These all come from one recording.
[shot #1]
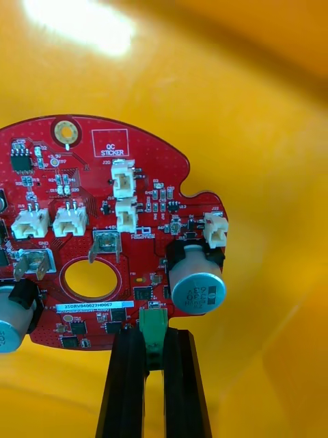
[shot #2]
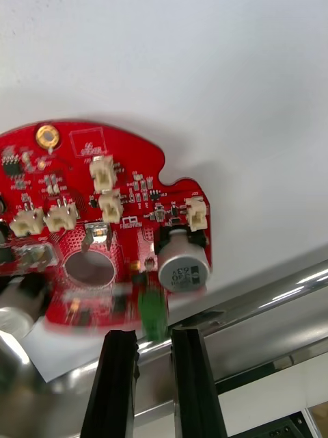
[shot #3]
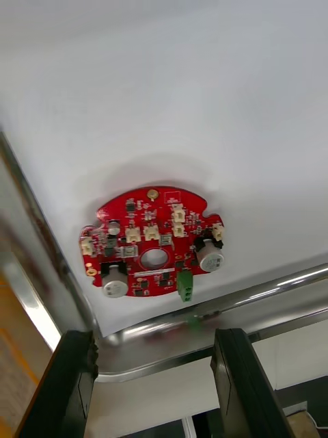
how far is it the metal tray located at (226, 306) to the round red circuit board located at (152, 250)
about 0.080 metres
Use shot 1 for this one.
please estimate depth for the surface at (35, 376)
about 0.195 metres
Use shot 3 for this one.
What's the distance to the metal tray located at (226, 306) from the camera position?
about 0.208 metres
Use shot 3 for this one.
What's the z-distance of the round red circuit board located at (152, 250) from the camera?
about 0.177 metres
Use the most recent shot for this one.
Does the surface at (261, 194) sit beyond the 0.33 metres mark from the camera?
no
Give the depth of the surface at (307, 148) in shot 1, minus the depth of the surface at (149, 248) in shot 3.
-0.039 metres
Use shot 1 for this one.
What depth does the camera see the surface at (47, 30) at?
about 0.114 metres
